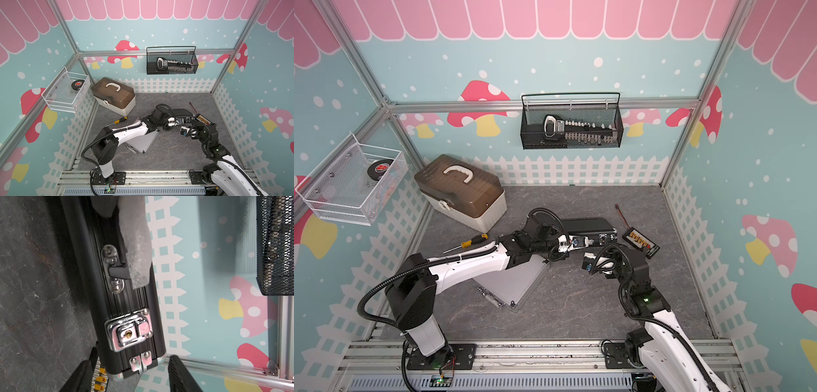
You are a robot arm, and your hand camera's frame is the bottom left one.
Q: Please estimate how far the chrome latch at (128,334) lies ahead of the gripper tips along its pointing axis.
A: Approx. 0.033m.
